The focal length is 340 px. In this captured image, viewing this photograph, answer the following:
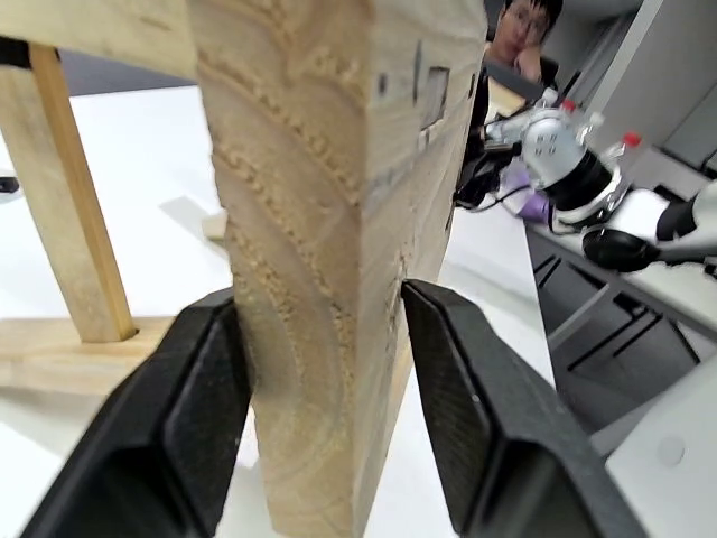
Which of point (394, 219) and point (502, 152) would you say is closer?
point (394, 219)

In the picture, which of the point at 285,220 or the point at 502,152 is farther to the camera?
the point at 502,152

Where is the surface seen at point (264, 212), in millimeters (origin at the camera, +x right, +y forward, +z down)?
(-17, 64, -13)

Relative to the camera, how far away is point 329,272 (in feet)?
0.22

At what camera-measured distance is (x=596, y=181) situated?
0.40 meters

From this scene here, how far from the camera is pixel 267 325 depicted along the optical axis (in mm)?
76

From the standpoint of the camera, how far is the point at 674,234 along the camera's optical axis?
0.38 m

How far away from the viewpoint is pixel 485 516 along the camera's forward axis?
62mm

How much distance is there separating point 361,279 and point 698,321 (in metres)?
1.10

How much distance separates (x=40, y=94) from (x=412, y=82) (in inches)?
5.81

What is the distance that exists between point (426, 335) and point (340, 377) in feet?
0.08

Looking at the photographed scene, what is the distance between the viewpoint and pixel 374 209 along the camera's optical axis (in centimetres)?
6.3

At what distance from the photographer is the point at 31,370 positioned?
0.658ft

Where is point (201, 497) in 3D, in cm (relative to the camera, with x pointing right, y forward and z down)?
(-2.9, 6.5, 4.1)

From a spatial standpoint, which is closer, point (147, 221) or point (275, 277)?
point (275, 277)

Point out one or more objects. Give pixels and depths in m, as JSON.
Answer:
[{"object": "thin crossbar", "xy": [72, 201], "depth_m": 0.151}]

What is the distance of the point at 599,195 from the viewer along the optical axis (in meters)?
0.40
